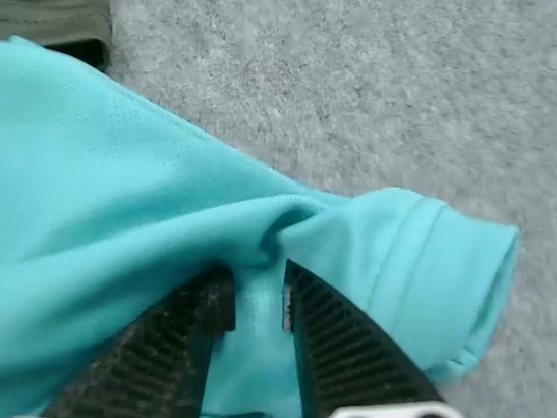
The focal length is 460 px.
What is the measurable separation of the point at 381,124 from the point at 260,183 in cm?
7.5

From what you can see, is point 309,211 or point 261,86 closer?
point 309,211

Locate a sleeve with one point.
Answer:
(442, 273)

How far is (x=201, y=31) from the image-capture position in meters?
0.179

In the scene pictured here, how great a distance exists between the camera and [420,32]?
0.210m

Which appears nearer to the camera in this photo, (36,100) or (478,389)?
(36,100)

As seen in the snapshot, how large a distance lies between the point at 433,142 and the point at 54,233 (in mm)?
149

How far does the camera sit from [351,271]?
0.471 feet

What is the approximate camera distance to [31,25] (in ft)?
0.497

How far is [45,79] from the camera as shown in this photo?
13.4cm

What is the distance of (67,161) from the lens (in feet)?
0.433

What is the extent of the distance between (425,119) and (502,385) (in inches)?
4.30

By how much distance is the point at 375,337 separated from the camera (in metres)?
0.103

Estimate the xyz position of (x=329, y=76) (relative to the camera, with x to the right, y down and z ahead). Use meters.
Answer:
(0.021, -0.054, 0.191)

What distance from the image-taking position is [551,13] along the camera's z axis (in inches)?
9.34

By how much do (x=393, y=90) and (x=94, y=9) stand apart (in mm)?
120

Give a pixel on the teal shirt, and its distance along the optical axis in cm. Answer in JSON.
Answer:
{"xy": [76, 181], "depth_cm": 13.0}

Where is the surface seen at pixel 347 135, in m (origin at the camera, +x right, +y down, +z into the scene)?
(0.028, -0.030, 0.187)

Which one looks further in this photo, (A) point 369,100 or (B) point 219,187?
(A) point 369,100
